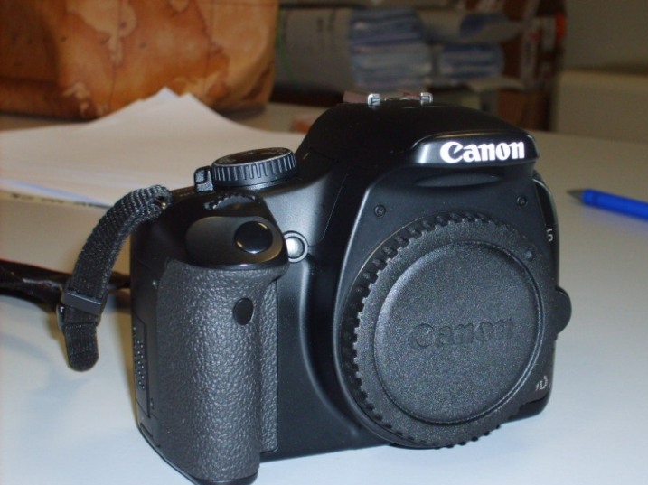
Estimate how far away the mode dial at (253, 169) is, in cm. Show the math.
Opposite edges: (210, 173), (296, 163)
Actual size ~ 2.5 cm
Size in the image = sqrt((296 - 210)**2 + (173 - 163)**2) = 87 px
Focal length ~ 1270 px
Depth = focal length * actual size / size in the image = 1270 * 2.5 / 87 = 36.5 cm
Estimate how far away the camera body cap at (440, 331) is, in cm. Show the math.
Opposite edges: (453, 214), (453, 445)
Actual size ~ 6.6 cm
Size in the image = 445 - 214 = 231 px
Depth = focal length * actual size / size in the image = 1270 * 6.6 / 231 = 36.3 cm
